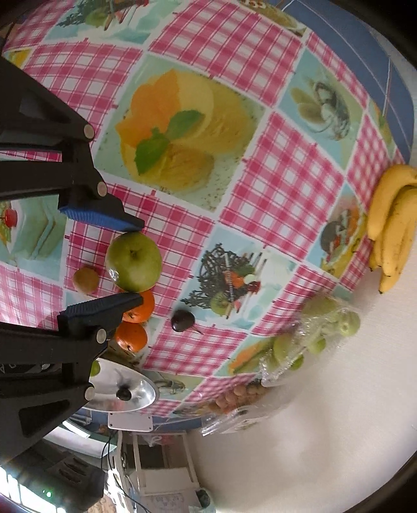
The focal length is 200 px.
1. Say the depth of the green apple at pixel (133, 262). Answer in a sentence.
I'd estimate 109 millimetres.
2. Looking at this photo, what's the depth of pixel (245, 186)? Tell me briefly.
Close to 167 millimetres.
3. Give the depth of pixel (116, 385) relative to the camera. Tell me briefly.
Maybe 295 millimetres.
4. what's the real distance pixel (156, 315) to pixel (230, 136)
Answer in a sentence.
My estimate is 203 millimetres.
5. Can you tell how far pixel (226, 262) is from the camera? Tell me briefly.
Roughly 204 millimetres from the viewpoint.
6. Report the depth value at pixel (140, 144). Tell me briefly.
136 millimetres or so.
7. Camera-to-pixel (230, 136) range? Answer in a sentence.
The camera is 143 millimetres from pixel (230, 136).
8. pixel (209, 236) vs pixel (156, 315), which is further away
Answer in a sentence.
The more distant is pixel (156, 315).
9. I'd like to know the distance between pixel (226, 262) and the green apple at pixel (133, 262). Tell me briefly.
Around 117 millimetres.
